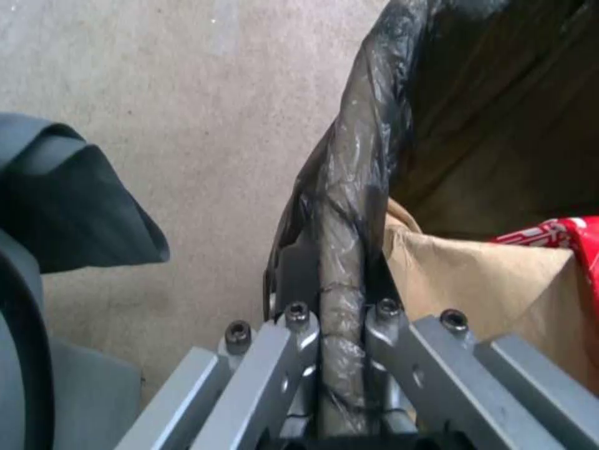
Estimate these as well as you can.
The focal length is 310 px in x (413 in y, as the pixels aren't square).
How much distance separates the camera from point (115, 57)?
Answer:
The depth is 53.9 centimetres.
In this picture, how far from the camera is point (274, 175)?
Answer:
The camera is 46.1 centimetres from point (274, 175).
Give me the difference in range between point (302, 19) and point (236, 202), the first being farther.
Answer:
About 11.0 centimetres.
Estimate how far from the lens point (205, 96) is.
Answer:
50.7 centimetres or so.
Quick one: depth of point (18, 58)?
Answer:
Roughly 54.4 centimetres.
How far is point (161, 59) from me, looking through this camera?
Answer:
It's 53.5 centimetres away.
Point (274, 175) is how far from point (236, 202)?
Answer:
Roughly 6.4 centimetres in a straight line.
How far apart are point (115, 57) and point (302, 19) in real space, point to point?
Answer:
Around 33.8 centimetres, point to point.
